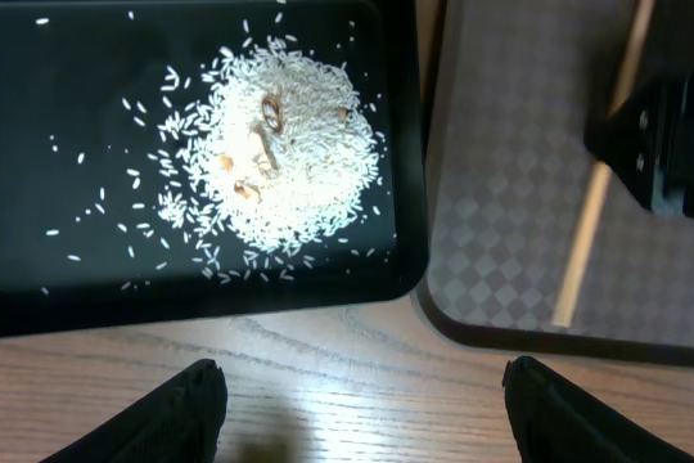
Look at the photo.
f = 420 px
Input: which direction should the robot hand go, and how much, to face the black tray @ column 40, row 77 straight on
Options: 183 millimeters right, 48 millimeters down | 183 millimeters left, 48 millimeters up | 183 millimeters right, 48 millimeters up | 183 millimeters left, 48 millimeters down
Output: 183 millimeters left, 48 millimeters up
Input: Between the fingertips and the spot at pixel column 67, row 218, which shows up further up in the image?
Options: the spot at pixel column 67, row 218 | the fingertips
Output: the spot at pixel column 67, row 218
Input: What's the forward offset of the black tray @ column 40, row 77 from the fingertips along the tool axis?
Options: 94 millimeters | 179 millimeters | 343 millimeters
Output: 179 millimeters
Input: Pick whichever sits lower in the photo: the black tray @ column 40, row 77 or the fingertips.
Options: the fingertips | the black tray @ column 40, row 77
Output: the fingertips
